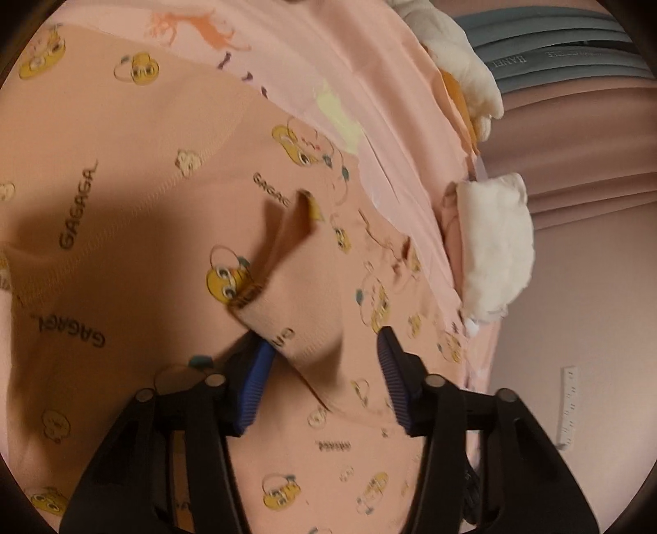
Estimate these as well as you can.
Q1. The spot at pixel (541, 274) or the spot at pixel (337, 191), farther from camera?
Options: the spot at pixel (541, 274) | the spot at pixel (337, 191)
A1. the spot at pixel (541, 274)

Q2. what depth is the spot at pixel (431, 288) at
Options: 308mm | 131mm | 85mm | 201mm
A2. 308mm

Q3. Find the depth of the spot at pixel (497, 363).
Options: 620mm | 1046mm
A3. 1046mm

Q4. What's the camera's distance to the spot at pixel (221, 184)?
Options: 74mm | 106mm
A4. 106mm

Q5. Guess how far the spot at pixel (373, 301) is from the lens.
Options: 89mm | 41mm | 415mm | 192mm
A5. 192mm

